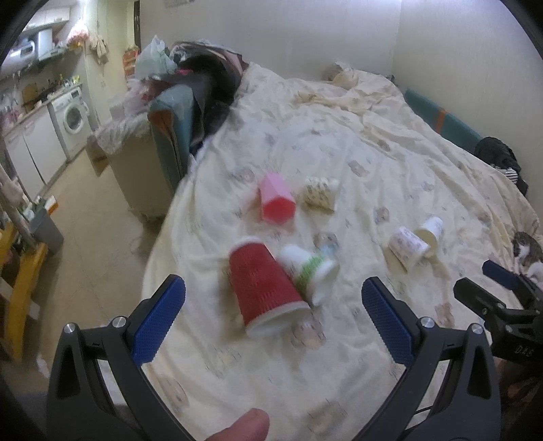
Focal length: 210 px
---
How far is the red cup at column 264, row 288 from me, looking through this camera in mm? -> 234
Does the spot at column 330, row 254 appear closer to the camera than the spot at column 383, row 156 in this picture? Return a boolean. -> true
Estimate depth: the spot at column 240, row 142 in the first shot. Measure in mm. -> 526
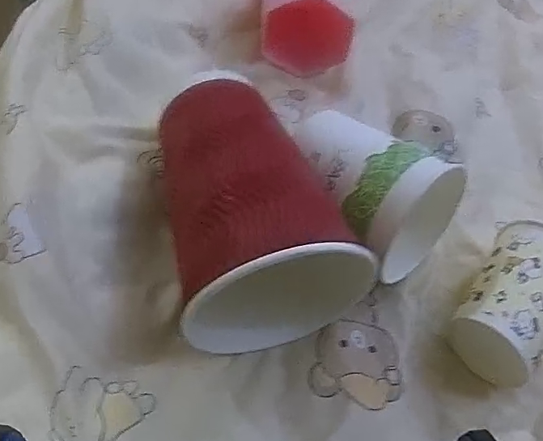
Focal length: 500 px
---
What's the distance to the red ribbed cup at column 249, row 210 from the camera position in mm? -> 190
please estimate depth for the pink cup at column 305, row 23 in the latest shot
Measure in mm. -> 320
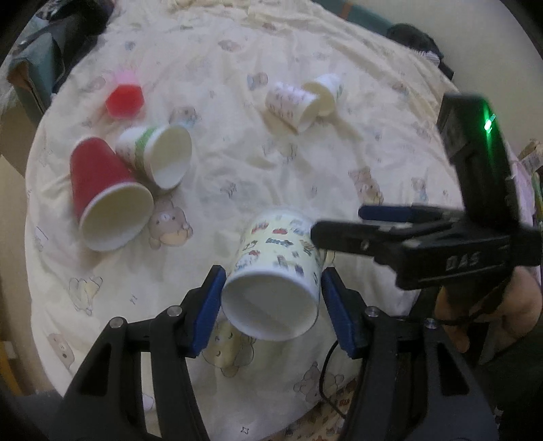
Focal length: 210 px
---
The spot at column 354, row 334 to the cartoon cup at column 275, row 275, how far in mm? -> 44
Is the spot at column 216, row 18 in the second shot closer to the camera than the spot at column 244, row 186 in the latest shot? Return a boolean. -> false
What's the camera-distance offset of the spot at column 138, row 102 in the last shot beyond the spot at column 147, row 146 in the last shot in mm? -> 70
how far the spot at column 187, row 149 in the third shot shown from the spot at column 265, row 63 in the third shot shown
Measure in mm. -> 297
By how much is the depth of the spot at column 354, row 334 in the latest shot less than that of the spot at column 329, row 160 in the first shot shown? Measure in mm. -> 499
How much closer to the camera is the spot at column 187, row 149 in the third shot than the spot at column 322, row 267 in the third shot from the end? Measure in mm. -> 42
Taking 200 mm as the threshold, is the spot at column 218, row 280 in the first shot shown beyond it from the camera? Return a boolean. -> true
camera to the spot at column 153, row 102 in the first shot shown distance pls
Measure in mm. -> 358
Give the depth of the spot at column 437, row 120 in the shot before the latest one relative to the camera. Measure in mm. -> 337
